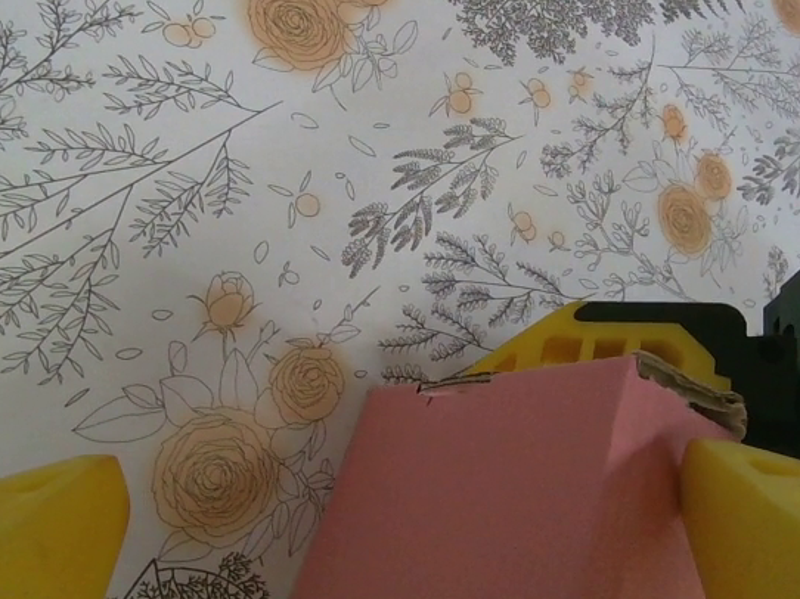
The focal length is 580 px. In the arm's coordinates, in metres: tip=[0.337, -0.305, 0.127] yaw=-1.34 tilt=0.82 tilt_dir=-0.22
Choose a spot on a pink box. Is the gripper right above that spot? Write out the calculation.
Pink box: pixel (514, 497)
Where the gripper would land: (256, 451)
Offset right in the image ≈ 0.029 m
Offset up in the image ≈ -0.006 m
Image right, in the arm's axes = (cos(yaw), sin(yaw)) = (cos(-1.34), sin(-1.34)) = (0.229, -0.973)
Image up, in the arm's axes = (-sin(yaw), cos(yaw)) = (0.973, 0.229)
Move = offset right × image right + offset up × image up = 0.029 × (0.229, -0.973) + (-0.006) × (0.973, 0.229) = (0.001, -0.030) m
Target = tip + move = (0.337, -0.305) + (0.001, -0.030) = (0.338, -0.335) m
Distance to move = √(0.001² + (-0.030)²) = 0.030 m
Lined up (within 0.02 m)? 0.030 ≥ 0.02, so no
